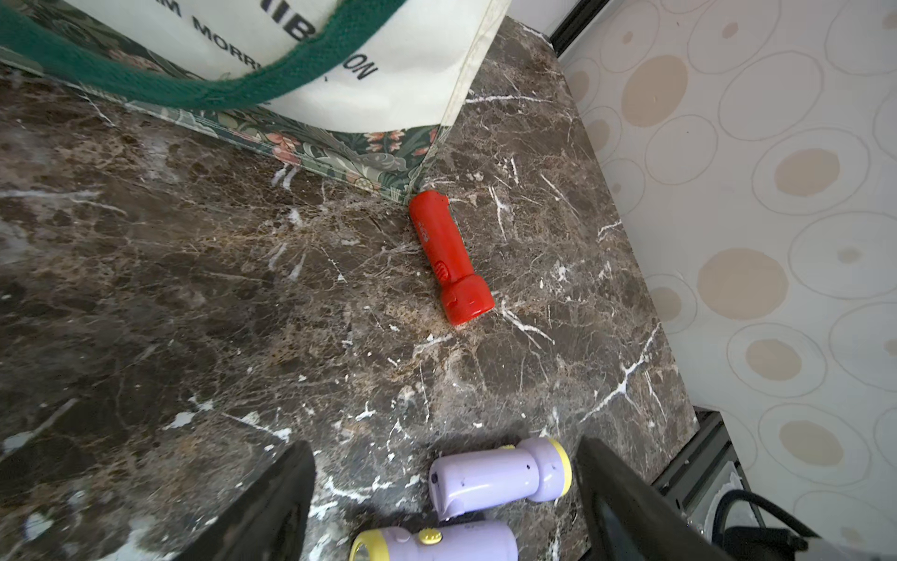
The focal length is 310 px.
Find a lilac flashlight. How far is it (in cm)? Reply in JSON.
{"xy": [474, 480], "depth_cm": 23.3}
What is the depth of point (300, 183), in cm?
26.8
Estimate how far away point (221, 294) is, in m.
0.216
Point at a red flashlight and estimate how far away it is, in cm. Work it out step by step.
Pixel: (465, 297)
Endpoints: (418, 194), (474, 317)
Size in pixels = √((474 - 418)² + (317 - 194)²) = 135 px
Real size ≈ 11.8 cm
Depth = focal length · real size / size in pixels = 310 · 11.8 / 135 = 27.1 cm
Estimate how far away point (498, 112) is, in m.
0.451
